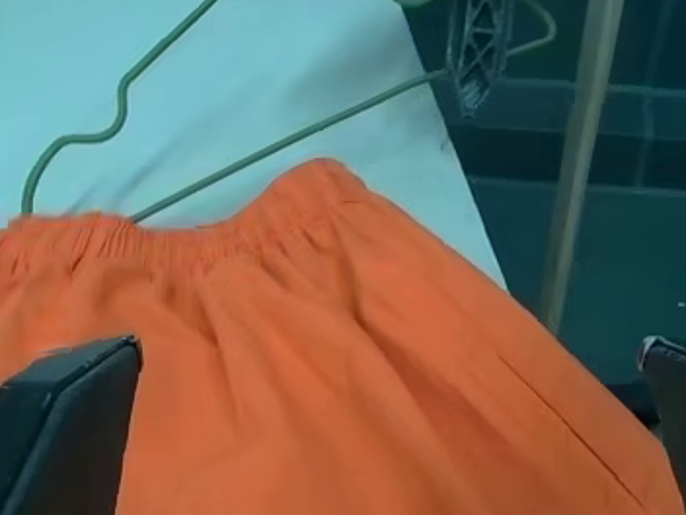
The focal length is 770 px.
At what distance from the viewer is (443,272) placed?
0.955 ft

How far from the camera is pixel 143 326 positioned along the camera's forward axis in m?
0.309

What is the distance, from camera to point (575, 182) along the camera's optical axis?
879 millimetres

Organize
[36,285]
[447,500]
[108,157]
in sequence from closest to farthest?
[447,500], [36,285], [108,157]

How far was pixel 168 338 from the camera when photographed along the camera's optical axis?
30.2 cm

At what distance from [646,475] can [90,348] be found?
0.608 feet

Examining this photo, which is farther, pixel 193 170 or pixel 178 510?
pixel 193 170

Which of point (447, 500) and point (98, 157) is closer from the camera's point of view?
point (447, 500)

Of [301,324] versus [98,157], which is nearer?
[301,324]

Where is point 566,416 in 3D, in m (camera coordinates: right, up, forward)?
(0.070, -0.051, 0.243)

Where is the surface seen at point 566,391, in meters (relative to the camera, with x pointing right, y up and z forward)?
(0.072, -0.043, 0.248)

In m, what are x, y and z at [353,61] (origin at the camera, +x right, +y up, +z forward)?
(0.005, 0.119, 0.483)

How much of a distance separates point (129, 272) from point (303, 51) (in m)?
0.224

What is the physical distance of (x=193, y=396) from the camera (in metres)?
0.282

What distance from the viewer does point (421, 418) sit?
10.27 inches

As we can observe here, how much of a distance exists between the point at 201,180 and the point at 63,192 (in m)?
0.076

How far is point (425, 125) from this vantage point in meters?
0.424

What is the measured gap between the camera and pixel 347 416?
0.875ft

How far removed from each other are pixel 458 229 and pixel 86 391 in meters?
0.294

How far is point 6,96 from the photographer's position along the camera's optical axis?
49.1 centimetres

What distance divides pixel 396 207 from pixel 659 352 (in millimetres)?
225

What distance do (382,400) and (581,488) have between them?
0.073 m

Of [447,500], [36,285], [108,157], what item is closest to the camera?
[447,500]
